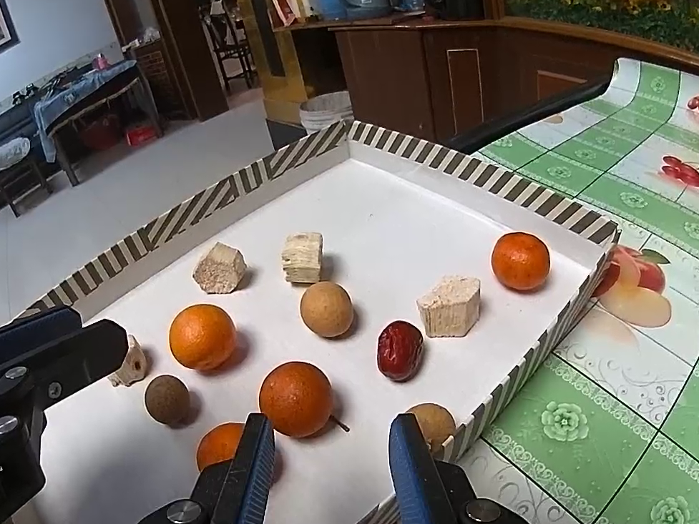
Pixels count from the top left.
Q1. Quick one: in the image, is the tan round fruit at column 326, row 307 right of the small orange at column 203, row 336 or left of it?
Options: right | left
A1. right

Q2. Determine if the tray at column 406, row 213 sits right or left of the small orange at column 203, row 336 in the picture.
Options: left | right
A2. right

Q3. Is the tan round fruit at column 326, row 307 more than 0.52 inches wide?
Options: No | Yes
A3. Yes

